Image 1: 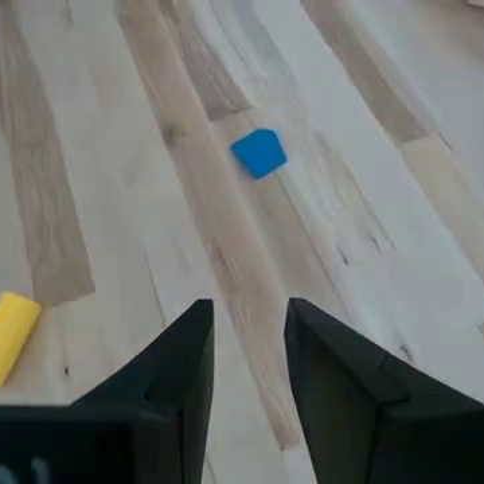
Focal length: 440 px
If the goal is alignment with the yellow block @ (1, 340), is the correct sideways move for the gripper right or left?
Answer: left
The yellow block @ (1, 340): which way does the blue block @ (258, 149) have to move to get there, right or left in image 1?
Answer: left
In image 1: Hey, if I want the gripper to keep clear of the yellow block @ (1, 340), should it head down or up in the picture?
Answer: up
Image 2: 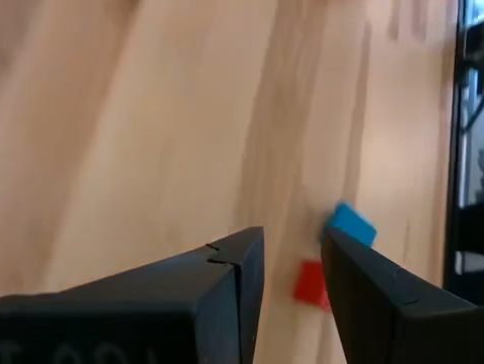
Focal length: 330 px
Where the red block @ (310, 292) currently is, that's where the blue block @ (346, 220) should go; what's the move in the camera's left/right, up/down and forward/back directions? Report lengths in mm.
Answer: 28 left, then 46 down, then 18 back
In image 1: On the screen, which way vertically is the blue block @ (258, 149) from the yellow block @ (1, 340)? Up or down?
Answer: up
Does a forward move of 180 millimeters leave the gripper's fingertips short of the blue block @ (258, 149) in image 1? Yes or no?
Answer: yes
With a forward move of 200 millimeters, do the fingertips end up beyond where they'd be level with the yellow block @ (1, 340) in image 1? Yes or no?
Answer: yes
